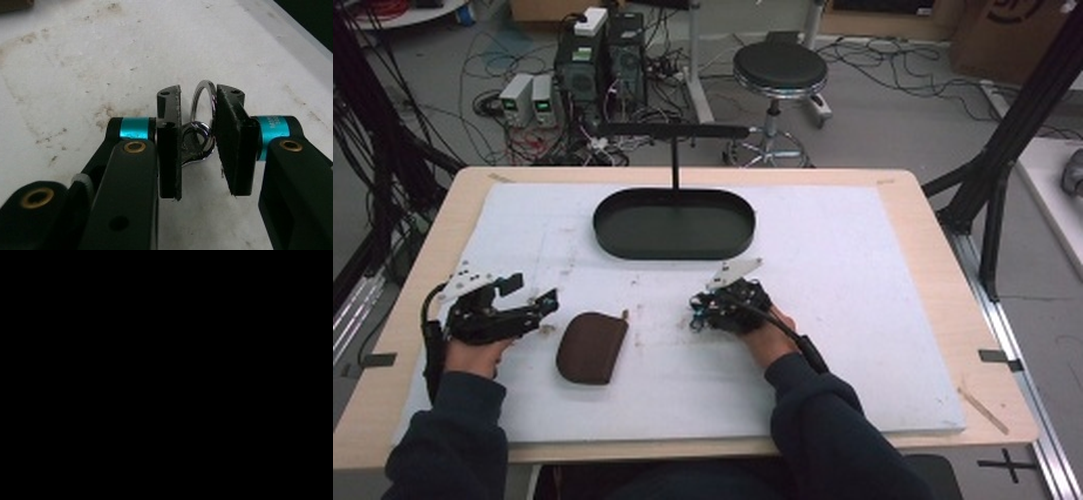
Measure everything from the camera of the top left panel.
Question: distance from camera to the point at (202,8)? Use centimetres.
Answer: 16.0cm.

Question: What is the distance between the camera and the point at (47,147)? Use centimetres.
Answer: 11.4cm.

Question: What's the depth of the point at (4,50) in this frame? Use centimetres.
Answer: 13.8cm.

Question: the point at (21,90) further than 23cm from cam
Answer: Nope.

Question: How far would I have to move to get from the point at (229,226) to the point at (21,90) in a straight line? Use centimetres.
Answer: 11.4cm.

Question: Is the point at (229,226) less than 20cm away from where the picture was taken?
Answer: Yep.

